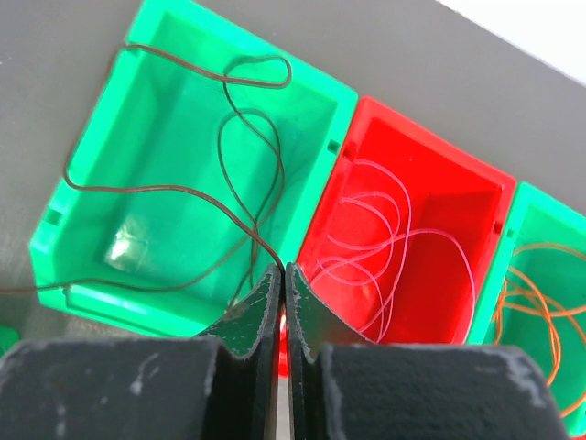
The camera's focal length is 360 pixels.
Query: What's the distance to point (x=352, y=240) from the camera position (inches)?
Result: 11.2 in.
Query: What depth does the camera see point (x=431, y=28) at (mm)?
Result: 305 mm.
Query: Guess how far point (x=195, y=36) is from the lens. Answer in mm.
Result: 186 mm.
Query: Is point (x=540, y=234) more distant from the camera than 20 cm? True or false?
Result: True.
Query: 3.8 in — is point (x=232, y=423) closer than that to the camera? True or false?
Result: True.
